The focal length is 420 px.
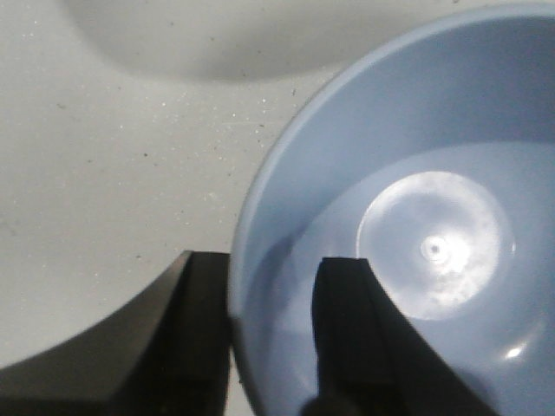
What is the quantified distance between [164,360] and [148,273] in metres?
0.084

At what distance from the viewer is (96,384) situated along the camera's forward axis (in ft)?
0.200

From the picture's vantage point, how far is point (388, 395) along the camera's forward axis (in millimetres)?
70

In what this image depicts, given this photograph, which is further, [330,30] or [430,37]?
[330,30]

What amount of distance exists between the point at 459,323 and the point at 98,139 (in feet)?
0.474

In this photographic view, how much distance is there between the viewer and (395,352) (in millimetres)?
77

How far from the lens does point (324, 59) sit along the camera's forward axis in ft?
0.492

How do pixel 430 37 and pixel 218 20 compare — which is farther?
pixel 218 20

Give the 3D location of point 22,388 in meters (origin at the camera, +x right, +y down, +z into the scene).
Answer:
(-0.036, 0.028, 0.060)

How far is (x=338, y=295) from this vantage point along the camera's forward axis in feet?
0.307

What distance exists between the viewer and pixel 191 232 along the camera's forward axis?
15.6cm

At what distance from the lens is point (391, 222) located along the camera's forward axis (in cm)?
15.0

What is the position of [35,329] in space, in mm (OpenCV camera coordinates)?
(-90, 52, 159)

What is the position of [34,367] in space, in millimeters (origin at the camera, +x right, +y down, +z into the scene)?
(-37, 27, 66)

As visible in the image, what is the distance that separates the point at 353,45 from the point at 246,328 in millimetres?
102

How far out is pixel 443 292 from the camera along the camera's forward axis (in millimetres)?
152

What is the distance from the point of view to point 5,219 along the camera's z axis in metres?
0.155

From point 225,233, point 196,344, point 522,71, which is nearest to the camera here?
point 196,344

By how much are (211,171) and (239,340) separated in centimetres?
7.1

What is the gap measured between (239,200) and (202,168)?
18mm

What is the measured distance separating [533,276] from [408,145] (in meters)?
0.064

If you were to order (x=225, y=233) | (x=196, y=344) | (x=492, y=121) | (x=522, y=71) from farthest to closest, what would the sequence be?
(x=225, y=233), (x=492, y=121), (x=522, y=71), (x=196, y=344)

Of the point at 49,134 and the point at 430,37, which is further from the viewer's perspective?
the point at 49,134
